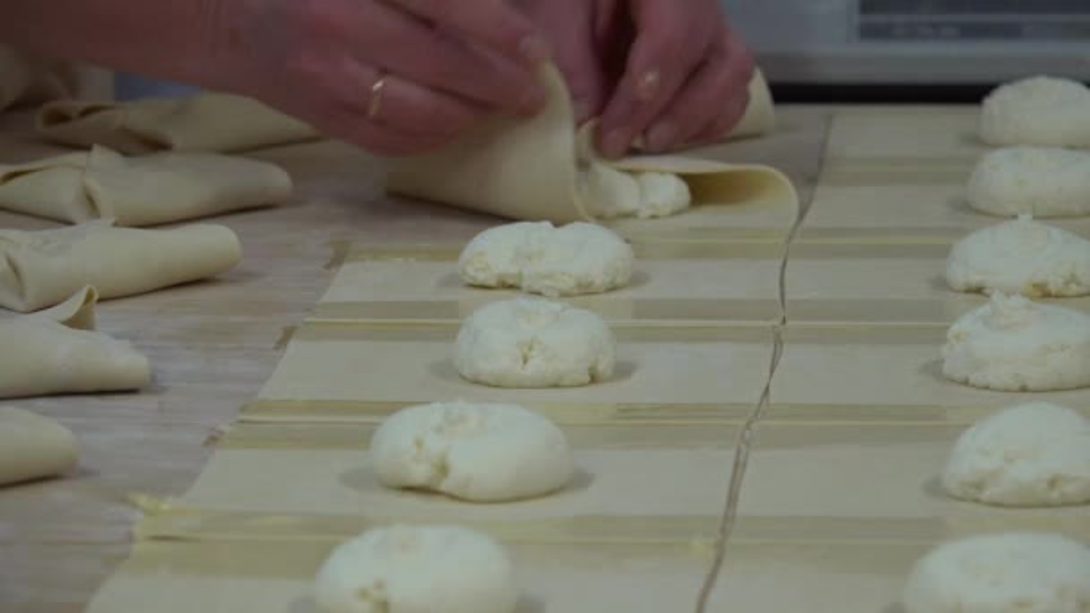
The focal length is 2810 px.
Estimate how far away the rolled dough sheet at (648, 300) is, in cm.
113.0
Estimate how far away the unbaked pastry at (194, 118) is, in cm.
135.6
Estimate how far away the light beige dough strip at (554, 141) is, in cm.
125.1
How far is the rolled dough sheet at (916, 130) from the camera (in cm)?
143.4
